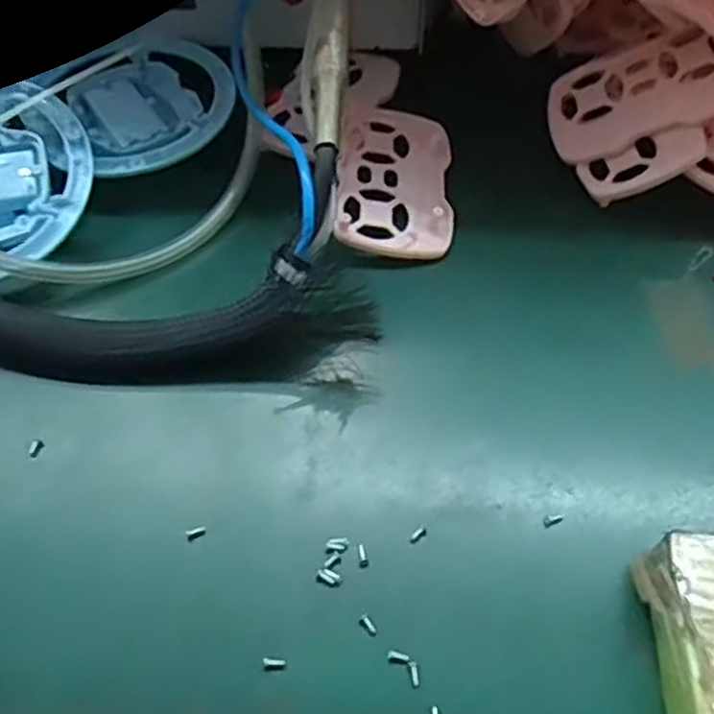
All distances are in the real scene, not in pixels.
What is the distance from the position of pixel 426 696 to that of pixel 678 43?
0.301m

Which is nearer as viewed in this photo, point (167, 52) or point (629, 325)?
point (629, 325)

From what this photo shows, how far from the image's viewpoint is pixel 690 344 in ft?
0.972

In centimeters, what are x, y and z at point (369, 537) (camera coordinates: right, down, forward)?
(0.4, 6.2, 24.7)

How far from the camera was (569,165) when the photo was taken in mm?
350

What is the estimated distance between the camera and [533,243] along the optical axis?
32.7 cm

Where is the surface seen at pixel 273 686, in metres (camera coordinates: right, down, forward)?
(-0.026, 0.100, 0.221)

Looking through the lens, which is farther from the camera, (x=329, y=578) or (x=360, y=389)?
(x=360, y=389)

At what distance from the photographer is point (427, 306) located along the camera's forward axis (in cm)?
30.5

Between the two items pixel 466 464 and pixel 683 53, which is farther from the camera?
pixel 683 53

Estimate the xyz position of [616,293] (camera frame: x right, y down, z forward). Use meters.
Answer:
(0.111, -0.027, 0.311)

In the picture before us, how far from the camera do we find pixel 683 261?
1.058 feet

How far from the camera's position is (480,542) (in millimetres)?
247

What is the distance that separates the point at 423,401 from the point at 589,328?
0.079 metres

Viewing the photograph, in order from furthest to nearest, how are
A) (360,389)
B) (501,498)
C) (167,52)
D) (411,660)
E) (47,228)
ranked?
(167,52)
(47,228)
(360,389)
(501,498)
(411,660)

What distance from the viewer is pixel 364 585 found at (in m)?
0.238

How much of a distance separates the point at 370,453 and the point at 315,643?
70 mm

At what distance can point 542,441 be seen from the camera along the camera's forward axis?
10.64 inches

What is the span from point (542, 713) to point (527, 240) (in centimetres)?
19.5

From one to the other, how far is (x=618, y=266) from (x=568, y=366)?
61mm

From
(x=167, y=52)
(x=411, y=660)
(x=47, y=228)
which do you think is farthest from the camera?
(x=167, y=52)

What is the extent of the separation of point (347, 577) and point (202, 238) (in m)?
0.170

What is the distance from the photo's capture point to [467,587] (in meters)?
0.239
